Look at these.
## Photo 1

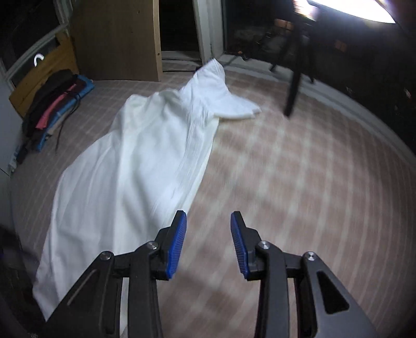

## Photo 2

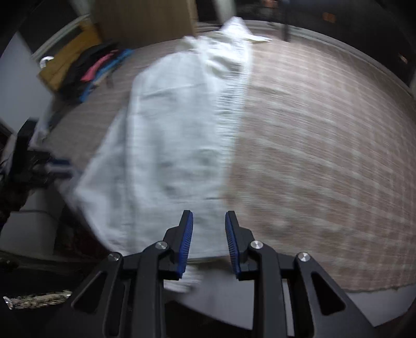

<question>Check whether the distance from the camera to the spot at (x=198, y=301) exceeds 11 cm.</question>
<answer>yes</answer>
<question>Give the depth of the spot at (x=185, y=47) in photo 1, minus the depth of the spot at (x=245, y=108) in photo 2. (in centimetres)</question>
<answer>17.4 cm</answer>
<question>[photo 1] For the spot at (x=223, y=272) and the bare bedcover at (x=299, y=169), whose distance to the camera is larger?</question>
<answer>the bare bedcover at (x=299, y=169)</answer>
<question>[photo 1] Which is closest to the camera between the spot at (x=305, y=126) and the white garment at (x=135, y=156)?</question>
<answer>the white garment at (x=135, y=156)</answer>
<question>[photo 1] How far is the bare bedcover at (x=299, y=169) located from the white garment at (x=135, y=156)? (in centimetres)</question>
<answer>approximately 27.8 cm</answer>
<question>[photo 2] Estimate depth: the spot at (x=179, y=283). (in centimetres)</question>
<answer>approximately 15.8 cm</answer>
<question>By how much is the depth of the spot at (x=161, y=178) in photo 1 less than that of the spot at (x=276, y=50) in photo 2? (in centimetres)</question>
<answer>6.7 cm</answer>
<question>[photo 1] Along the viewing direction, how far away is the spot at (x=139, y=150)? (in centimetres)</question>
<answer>approximately 25.1 cm</answer>
